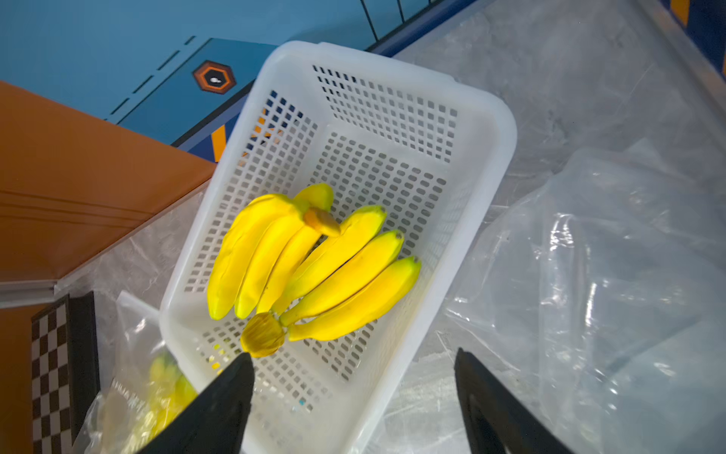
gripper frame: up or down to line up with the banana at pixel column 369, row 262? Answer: down
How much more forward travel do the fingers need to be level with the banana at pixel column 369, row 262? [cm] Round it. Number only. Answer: 15
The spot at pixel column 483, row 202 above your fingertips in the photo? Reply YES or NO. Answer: YES
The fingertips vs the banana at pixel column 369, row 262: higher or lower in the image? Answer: lower
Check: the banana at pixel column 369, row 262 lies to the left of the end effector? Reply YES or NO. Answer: NO
